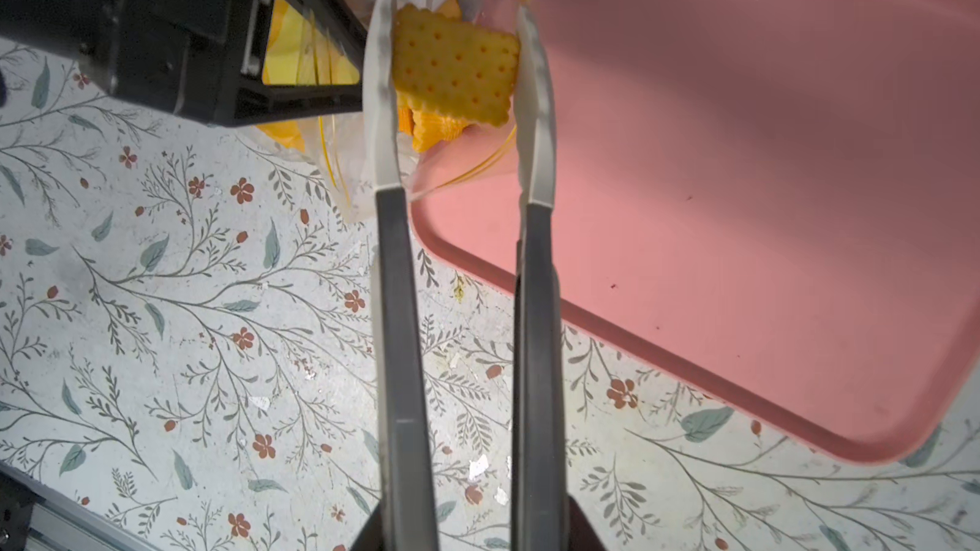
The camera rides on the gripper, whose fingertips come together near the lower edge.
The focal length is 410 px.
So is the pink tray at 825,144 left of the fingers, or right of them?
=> right
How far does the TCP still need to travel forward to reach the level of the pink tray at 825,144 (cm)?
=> 16.5 centimetres
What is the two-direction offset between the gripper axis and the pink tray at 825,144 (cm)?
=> 18.0 centimetres to the right / 5.3 centimetres up
